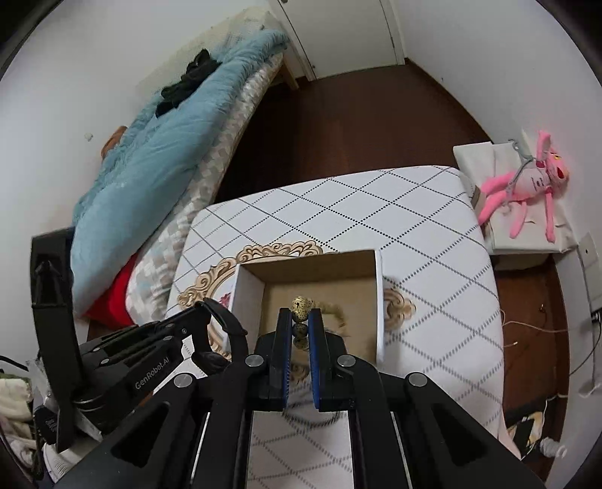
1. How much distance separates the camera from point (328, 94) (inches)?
about 57.4 in
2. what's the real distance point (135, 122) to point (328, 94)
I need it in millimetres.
about 1562 mm
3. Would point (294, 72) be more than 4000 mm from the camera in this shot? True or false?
false
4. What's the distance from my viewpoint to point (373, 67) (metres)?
about 1.514 m
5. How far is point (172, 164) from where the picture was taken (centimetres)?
about 50.3 cm
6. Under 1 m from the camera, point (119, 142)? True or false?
false
